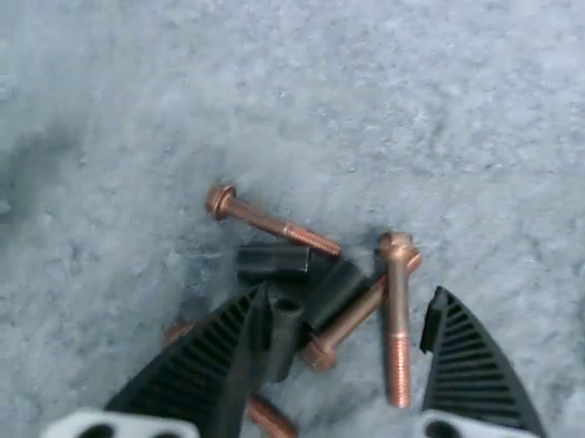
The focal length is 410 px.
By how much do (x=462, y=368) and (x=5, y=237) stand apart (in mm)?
237

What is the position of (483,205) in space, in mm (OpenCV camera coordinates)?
(92, -7, 212)

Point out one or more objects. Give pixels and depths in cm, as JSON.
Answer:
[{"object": "copper bolt", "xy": [396, 319], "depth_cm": 17.6}, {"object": "black sleeve", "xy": [284, 331], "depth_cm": 16.3}, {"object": "slanted bolt", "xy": [274, 224], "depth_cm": 20.5}]

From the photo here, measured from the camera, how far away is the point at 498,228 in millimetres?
205

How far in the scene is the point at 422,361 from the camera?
178 millimetres

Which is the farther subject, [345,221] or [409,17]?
[409,17]

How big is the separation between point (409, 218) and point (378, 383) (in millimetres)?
82

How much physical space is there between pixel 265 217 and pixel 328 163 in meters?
0.051

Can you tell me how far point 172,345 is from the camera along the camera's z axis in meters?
0.096

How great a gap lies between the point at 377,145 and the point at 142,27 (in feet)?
0.648

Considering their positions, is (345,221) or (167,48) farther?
(167,48)

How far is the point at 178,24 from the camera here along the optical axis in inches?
11.78

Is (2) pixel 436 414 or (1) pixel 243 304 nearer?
(2) pixel 436 414

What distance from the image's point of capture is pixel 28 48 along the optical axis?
29.9cm

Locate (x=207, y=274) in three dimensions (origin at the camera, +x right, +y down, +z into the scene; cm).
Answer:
(-4.8, 2.7, 20.4)

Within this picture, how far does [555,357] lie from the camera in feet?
0.574

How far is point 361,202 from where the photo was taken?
21.8 cm

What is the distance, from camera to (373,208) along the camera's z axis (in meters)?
0.215
